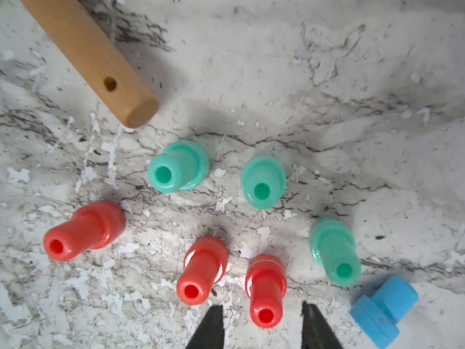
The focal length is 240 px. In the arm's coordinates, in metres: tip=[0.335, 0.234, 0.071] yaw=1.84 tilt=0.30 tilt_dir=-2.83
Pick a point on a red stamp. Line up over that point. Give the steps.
Red stamp: at (265, 290)
Going straight down, the gripper lands at: (258, 256)
Gap right in the image ≈ 0.005 m
Gap up in the image ≈ -0.009 m
Image right, in the arm's axes = (cos(yaw), sin(yaw)) = (cos(1.84), sin(1.84)) = (-0.266, 0.964)
Image up, in the arm's axes = (-sin(yaw), cos(yaw)) = (-0.964, -0.266)
Move = gap right * image right + gap up * image up = 0.005 * (-0.266, 0.964) + (-0.009) * (-0.964, -0.266) = (0.007, 0.007) m
Goal = tip + move = (0.335, 0.234) + (0.007, 0.007) = (0.342, 0.241) m
Distance to move = sqrt(0.007^2 + 0.007^2) = 0.010 m
Lined up already (within 0.02 m)? 0.010 < 0.02, so yes
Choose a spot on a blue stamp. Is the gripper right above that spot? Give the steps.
Blue stamp: at (385, 311)
Going straight down, the gripper lands at: (258, 256)
Gap right in the image ≈ 0.077 m
Gap up in the image ≈ -0.025 m
Image right, in the arm's axes = (cos(yaw), sin(yaw)) = (cos(1.84), sin(1.84)) = (-0.266, 0.964)
Image up, in the arm's axes = (-sin(yaw), cos(yaw)) = (-0.964, -0.266)
Move = gap right * image right + gap up * image up = 0.077 * (-0.266, 0.964) + (-0.025) * (-0.964, -0.266) = (0.004, 0.081) m
Goal = tip + move = (0.335, 0.234) + (0.004, 0.081) = (0.339, 0.315) m
Distance to move = sqrt(0.004^2 + 0.081^2) = 0.081 m
Lined up (within 0.02 m)? 0.081 >= 0.02, so no
